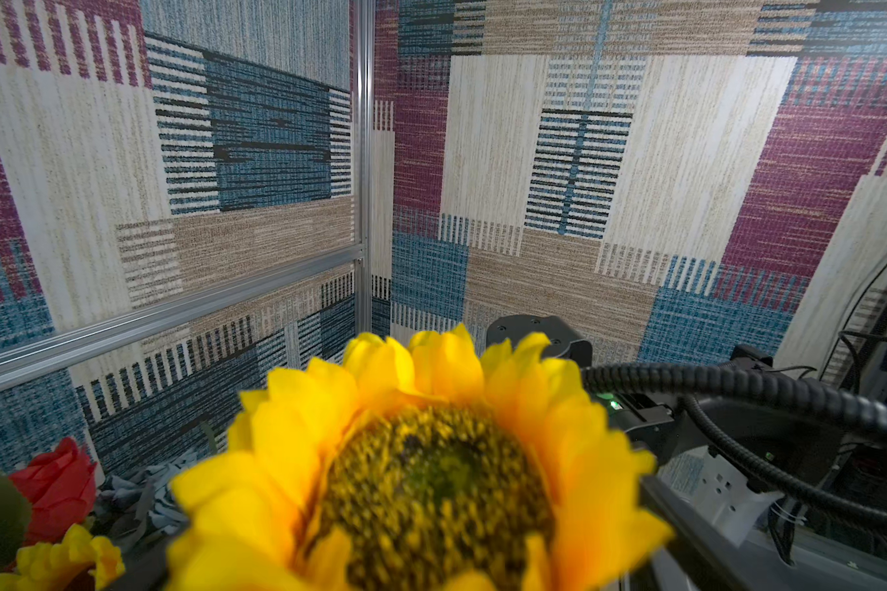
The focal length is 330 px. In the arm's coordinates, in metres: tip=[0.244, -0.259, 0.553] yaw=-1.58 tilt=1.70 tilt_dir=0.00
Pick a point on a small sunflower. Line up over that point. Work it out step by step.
Small sunflower: at (80, 563)
Going straight down, the gripper lands at: (458, 473)
Gap right in the image ~ -0.199 m
Gap up in the image ~ 0.051 m (measured parallel to the ground, though from here the point appears below the landing spot)
Image right, in the arm's axes = (cos(yaw), sin(yaw)) = (cos(-1.58), sin(-1.58)) = (-0.009, -1.000)
Image up, in the arm's axes = (-sin(yaw), cos(yaw)) = (1.000, -0.009)
Move = gap right * image right + gap up * image up = -0.199 * (-0.009, -1.000) + 0.051 * (1.000, -0.009) = (0.053, 0.199) m
New position = tip + move = (0.244, -0.259) + (0.053, 0.199) = (0.297, -0.060) m
Distance to move = sqrt(0.053**2 + 0.199**2) = 0.206 m
Lined up to begin with (within 0.02 m)? 0.206 >= 0.02, so no
